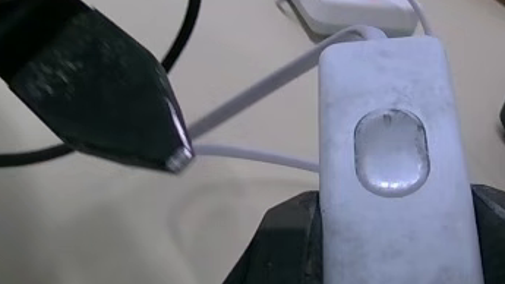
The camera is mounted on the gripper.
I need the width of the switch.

1.2 cm

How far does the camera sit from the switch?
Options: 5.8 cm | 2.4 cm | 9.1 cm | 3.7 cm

9.1 cm

